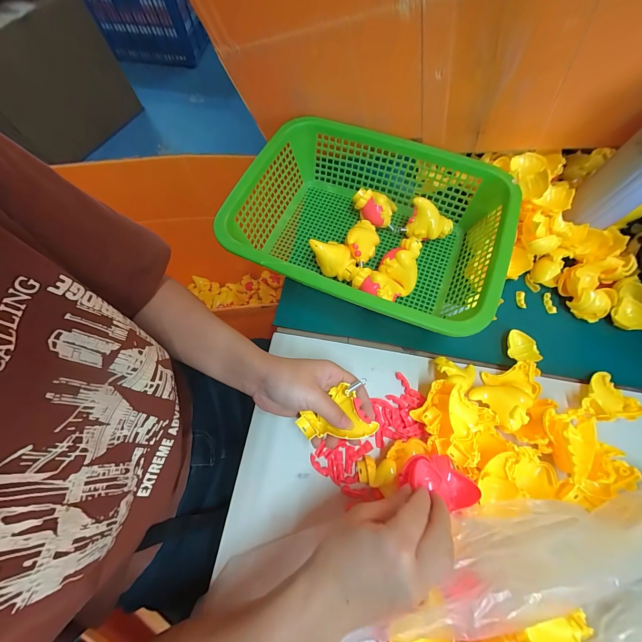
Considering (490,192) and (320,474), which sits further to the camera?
(490,192)

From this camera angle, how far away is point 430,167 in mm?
406

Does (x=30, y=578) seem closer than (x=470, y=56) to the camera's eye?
Yes

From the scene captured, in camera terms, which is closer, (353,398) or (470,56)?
(353,398)

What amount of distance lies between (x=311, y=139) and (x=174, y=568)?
1.958 ft

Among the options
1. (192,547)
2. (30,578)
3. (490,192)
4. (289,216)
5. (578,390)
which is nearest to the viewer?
(30,578)

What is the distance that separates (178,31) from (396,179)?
1.93 m

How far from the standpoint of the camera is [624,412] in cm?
32.6

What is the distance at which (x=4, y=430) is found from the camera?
0.572 feet

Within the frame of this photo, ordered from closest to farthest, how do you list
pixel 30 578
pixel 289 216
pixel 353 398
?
pixel 30 578, pixel 353 398, pixel 289 216

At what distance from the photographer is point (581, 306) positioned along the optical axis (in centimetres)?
37.2

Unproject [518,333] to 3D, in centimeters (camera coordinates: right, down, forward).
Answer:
(26.5, 1.6, 37.0)

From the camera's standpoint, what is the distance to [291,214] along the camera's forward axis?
46.0cm

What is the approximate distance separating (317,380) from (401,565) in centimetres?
15.1

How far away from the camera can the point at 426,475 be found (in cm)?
27.3

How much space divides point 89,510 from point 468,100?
600 mm

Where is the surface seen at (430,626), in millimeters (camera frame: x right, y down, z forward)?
(87, 243, 219)

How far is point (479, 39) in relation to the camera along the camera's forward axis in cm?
31.1

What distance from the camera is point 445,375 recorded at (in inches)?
13.05

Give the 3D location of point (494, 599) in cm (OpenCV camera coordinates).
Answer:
(13.6, 21.8, 21.6)

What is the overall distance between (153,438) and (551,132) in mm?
609

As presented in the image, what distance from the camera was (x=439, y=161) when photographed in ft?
1.30

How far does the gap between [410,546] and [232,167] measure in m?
0.69
